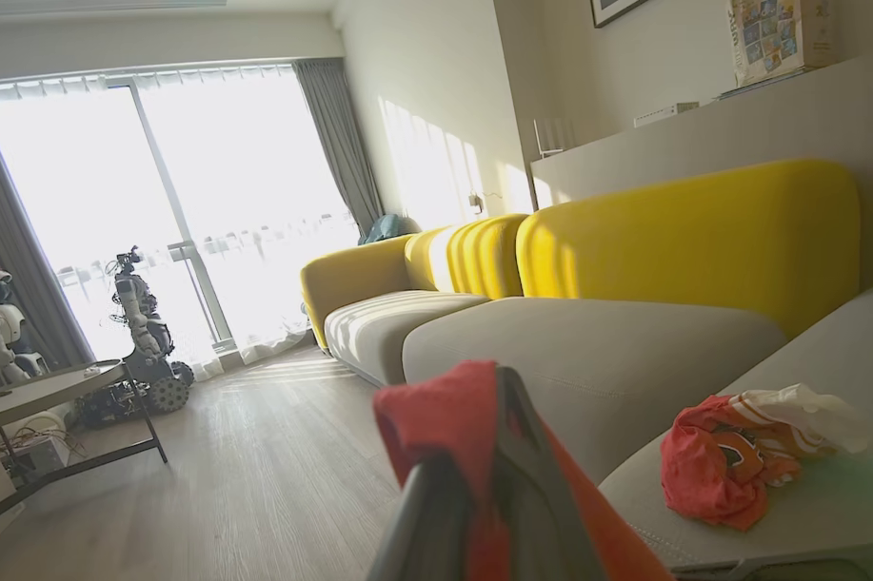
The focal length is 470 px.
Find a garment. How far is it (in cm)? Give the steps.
Pixel: (736, 444)
Endpoints: (667, 503), (822, 395)
Size in the image = sqrt((822 - 667)^2 + (503 - 395)^2) = 189 px
Actual size: about 19.8 cm
Depth = focal length * actual size / size in the image = 470 * 19.8 / 189 = 49.2 cm
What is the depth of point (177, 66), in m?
3.227
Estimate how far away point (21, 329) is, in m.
2.486
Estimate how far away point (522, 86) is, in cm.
231.4
